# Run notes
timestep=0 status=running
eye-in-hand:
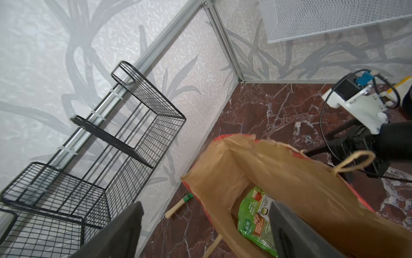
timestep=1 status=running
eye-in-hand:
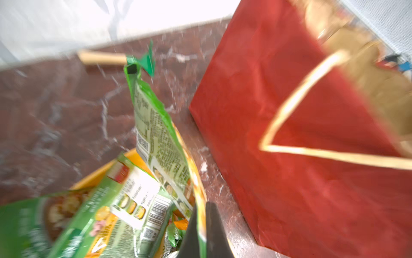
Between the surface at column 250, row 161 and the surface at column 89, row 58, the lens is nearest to the surface at column 250, row 161.
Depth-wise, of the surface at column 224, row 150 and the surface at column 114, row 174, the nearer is the surface at column 114, row 174.
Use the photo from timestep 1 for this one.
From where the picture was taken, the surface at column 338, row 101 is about 104 mm away.
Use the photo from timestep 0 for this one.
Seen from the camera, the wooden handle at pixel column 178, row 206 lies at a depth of 539 mm.
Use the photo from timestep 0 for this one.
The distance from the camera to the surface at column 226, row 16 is 582 mm.
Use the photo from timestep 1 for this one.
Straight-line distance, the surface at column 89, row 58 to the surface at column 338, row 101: 415 mm.
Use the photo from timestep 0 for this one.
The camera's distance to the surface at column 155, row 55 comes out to 443 mm.
